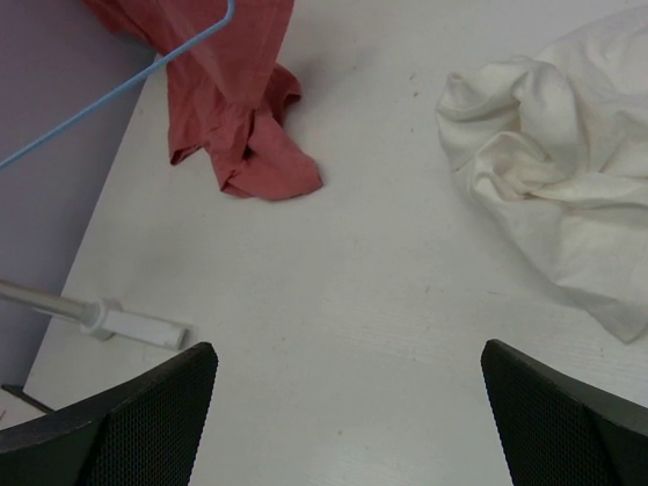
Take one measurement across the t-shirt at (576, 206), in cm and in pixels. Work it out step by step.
Actual size ≈ 22.9 cm
Edges: (576, 30), (576, 304)
Size in the image = 304 − 30 = 274 px
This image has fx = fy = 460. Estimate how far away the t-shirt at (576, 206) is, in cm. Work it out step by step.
Distance from the camera = focal length × actual size / size in the image = 460 × 22.9 / 274 = 38.4 cm
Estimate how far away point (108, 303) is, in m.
0.654
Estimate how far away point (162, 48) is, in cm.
76.3
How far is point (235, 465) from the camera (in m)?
0.486
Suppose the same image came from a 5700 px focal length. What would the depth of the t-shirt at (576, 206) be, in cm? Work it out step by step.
Distance from the camera = focal length × actual size / size in the image = 5700 × 22.9 / 274 = 476.4 cm
